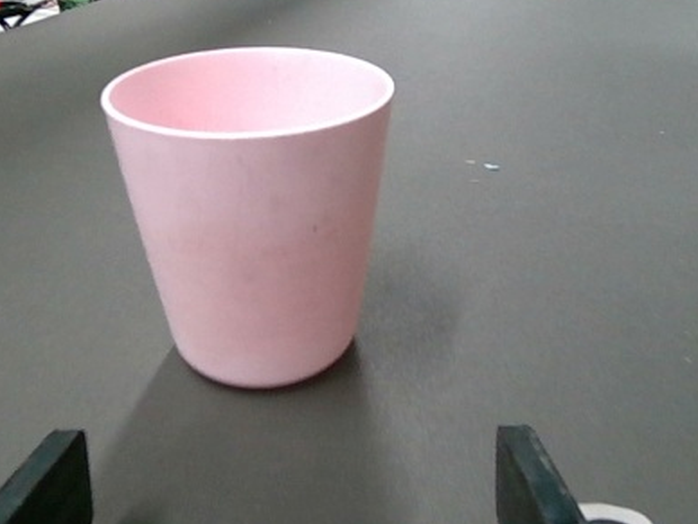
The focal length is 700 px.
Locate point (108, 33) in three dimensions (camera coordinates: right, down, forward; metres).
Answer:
(-0.204, -0.194, 0.575)

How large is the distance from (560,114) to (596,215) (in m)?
0.127

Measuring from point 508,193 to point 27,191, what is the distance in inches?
8.55

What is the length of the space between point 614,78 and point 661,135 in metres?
0.104

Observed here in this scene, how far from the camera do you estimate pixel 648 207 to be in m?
0.299

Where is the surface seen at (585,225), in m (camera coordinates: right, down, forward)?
(0.096, -0.015, 0.285)

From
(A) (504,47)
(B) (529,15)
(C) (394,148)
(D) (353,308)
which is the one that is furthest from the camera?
(B) (529,15)

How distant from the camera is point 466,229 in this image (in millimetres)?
283

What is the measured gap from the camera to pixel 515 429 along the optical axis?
0.150 m

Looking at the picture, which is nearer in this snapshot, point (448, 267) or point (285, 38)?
point (448, 267)

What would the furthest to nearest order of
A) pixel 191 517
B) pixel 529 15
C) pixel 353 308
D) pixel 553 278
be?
1. pixel 529 15
2. pixel 553 278
3. pixel 353 308
4. pixel 191 517

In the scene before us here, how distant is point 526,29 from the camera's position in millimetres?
578

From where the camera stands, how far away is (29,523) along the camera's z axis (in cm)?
12.5

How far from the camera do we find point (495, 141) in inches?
14.35

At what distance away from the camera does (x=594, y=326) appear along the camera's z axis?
0.746 feet

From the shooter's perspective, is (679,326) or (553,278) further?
(553,278)

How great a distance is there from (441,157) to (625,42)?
0.294 m

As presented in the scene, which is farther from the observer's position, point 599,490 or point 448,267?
point 448,267

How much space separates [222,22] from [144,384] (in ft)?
1.567

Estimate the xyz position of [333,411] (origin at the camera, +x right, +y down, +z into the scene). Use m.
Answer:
(-0.004, 0.041, 0.196)

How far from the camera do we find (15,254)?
26.6 cm

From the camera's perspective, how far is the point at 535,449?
14.0 cm

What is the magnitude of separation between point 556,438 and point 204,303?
0.099 metres
